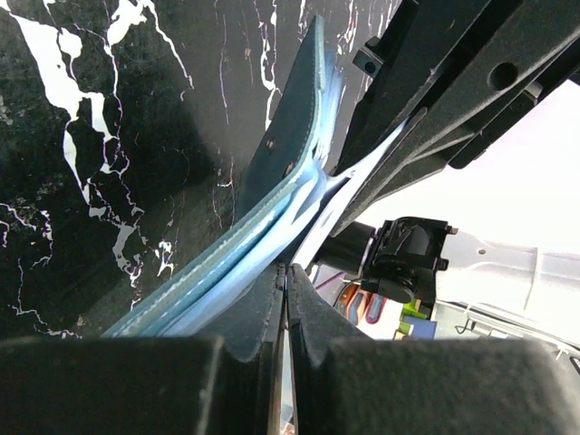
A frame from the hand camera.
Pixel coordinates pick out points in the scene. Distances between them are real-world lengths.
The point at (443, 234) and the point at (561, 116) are 11.9 in apart.
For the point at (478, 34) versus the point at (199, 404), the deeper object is the point at (478, 34).
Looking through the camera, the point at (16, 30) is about 4.1 in away.
